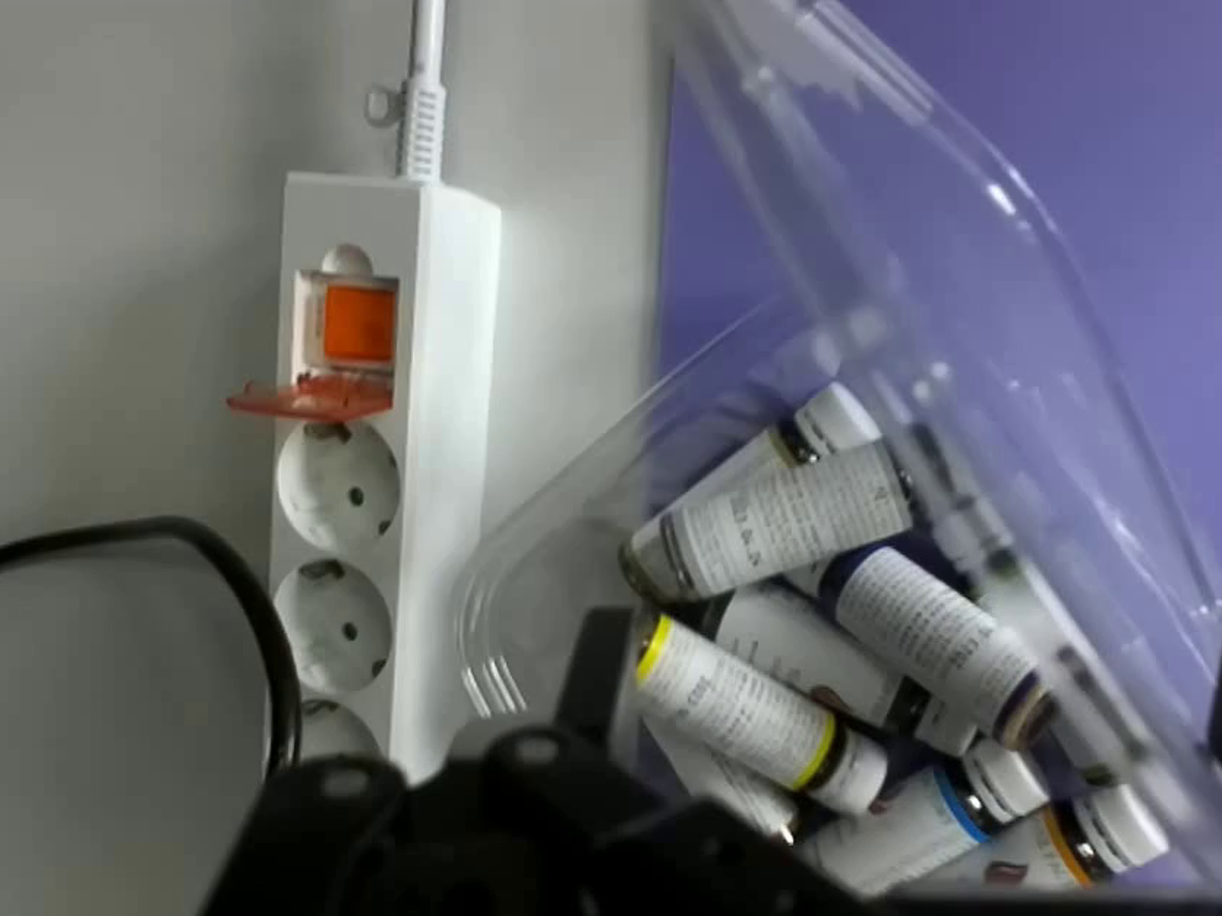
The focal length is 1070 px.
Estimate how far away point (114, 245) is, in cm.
37.0
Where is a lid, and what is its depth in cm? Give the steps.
Position in the image: (915, 243)
Edge pixels: (913, 479), (1117, 373)
Span in the image = √((1117 - 913)² + (479 - 373)²) = 230 px
Actual span ≈ 5.9 cm
Depth = focal length · actual span / span in the image = 1070 · 5.9 / 230 = 27.4 cm
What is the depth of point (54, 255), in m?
0.38
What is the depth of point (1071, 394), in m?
0.28
